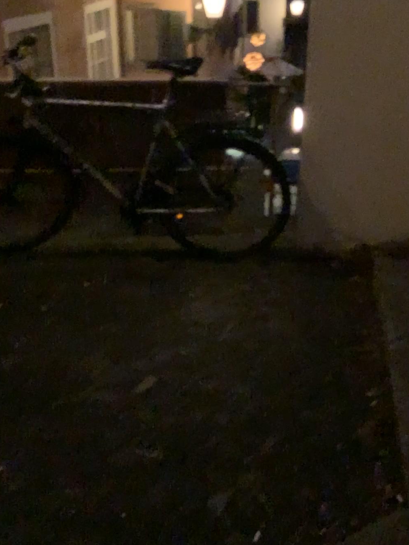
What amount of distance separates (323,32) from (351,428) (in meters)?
1.80

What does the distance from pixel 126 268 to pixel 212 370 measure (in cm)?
101

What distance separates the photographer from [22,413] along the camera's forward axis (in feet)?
7.92

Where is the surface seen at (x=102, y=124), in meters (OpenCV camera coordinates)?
(-0.52, -0.76, 3.38)

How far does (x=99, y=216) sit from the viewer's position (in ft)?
12.1

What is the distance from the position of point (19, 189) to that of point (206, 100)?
43.5 inches

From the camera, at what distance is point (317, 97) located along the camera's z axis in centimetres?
314

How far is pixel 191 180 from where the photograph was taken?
3409mm

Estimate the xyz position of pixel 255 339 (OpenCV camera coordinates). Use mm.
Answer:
(222, 289, 2843)

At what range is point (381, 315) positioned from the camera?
114 inches

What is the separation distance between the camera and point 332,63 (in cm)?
307

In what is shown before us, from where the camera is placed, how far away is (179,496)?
205 centimetres

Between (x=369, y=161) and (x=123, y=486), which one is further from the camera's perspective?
(x=369, y=161)

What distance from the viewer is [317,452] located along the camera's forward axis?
7.16 ft

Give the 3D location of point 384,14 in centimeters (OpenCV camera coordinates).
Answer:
(82, -117, 293)

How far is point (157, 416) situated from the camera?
7.82ft

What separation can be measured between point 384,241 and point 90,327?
61.9 inches

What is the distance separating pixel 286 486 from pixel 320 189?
174 cm

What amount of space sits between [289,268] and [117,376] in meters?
1.21
